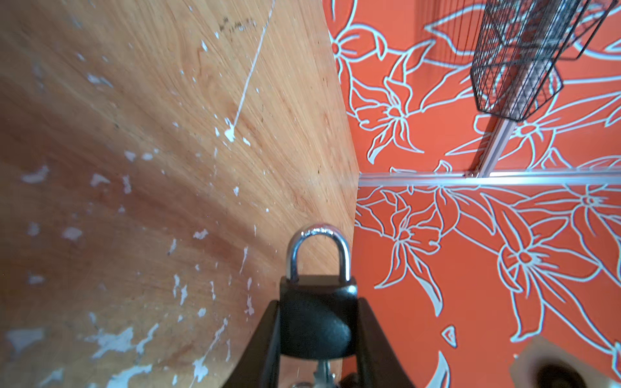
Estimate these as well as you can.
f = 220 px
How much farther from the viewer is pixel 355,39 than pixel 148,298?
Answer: 351 mm
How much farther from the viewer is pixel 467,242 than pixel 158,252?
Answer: 516 mm
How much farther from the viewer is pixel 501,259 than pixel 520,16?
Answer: 206 mm
